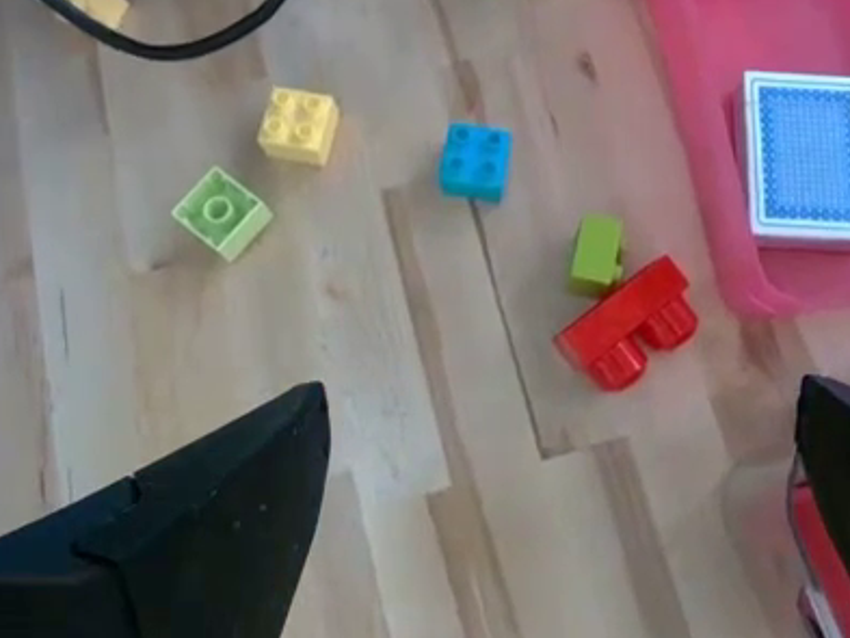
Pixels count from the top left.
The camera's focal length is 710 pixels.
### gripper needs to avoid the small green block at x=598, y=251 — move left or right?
left

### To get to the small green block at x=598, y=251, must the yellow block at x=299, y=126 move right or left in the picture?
right

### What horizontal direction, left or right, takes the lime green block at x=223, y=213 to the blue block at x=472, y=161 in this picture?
right

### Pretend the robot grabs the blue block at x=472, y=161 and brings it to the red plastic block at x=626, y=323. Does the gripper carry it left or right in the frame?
right

